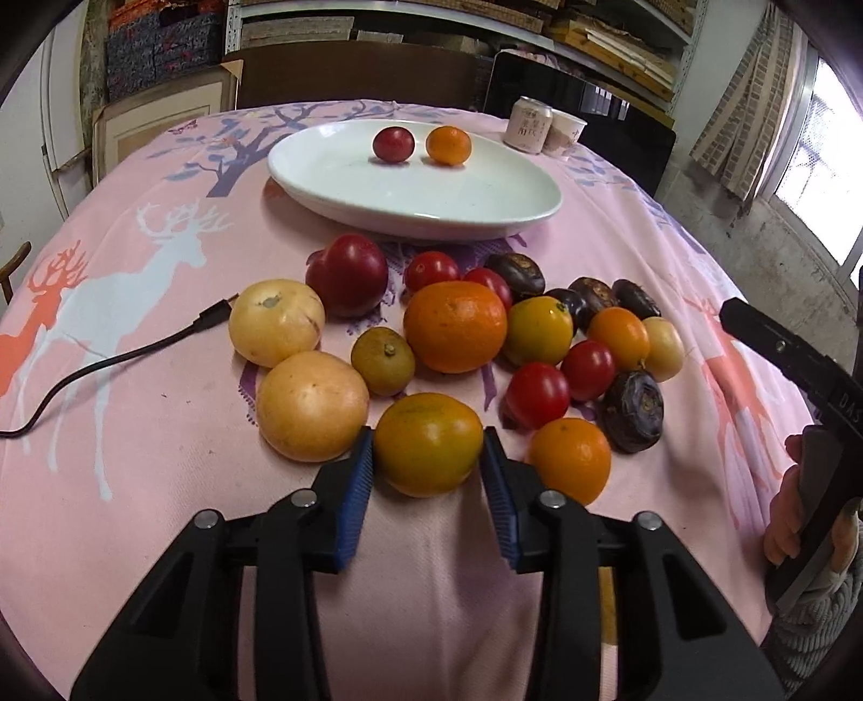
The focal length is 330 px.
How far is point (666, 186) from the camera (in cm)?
117.7
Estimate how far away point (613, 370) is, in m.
0.15
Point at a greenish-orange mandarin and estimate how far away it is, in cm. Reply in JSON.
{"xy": [428, 459], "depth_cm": 10.1}
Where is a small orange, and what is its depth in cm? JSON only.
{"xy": [447, 145], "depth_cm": 27.8}
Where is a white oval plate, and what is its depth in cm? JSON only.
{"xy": [334, 178], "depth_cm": 25.1}
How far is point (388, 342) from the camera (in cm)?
13.3
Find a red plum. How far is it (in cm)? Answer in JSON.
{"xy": [394, 143], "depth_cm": 26.4}
